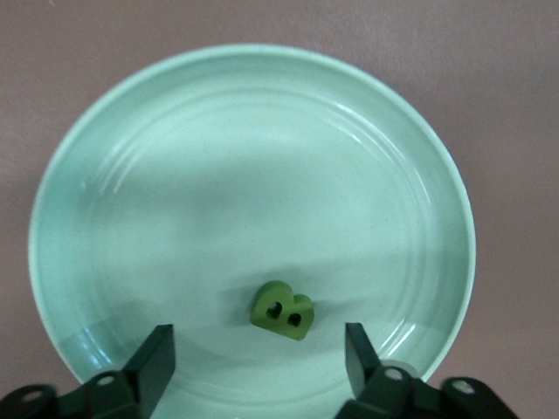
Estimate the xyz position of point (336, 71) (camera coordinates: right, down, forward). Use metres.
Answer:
(0.021, -0.054, 0.130)

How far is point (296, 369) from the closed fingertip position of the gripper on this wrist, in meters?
0.041

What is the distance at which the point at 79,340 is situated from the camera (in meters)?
0.161

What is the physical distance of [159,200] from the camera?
16.2 cm

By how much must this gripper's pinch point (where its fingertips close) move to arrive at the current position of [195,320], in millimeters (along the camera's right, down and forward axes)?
(-35, -1, 15)

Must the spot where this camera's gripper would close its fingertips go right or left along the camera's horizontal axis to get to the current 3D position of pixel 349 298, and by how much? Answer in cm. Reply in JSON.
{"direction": "right", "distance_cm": 4.7}

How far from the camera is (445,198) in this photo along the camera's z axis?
0.489ft

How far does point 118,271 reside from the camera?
6.67 inches

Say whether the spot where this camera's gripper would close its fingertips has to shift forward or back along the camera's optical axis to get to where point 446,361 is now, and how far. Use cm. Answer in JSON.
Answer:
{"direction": "forward", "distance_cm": 3.1}

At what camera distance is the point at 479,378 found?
0.651 feet

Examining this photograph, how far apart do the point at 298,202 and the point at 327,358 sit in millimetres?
90

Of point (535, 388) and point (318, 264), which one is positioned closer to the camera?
point (318, 264)

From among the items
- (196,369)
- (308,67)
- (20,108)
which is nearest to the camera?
(308,67)

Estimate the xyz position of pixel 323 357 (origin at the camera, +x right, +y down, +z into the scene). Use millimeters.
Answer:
(23, 81, 185)

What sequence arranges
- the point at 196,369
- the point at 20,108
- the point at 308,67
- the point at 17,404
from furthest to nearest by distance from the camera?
the point at 196,369, the point at 20,108, the point at 308,67, the point at 17,404

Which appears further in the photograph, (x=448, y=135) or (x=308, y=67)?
(x=448, y=135)

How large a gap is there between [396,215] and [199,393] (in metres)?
0.143

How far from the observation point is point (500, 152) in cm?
16.5

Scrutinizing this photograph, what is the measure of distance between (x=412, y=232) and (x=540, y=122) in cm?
8.1

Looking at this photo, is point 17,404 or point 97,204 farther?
point 97,204

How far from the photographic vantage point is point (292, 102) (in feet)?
0.491

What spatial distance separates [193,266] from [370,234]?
0.091 meters

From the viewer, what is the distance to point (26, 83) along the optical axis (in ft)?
0.496

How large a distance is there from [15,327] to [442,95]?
0.251m

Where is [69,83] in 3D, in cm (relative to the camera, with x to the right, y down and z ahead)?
(-9.6, -5.8, 15.2)

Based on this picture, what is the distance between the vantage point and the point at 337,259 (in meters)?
0.172
